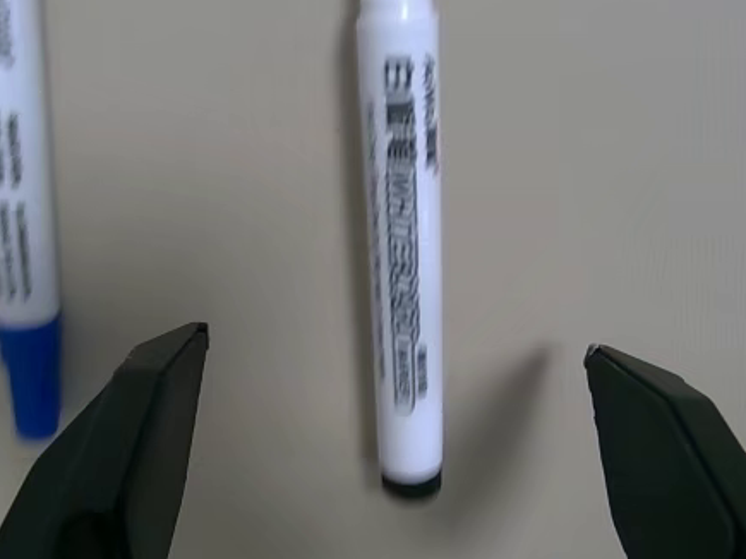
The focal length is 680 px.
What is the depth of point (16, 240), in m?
0.143
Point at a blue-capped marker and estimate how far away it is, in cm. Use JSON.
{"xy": [11, 167], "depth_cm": 13.6}
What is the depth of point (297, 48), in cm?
12.6
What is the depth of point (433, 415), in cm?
14.7
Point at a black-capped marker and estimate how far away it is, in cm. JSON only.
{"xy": [403, 234], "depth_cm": 12.9}
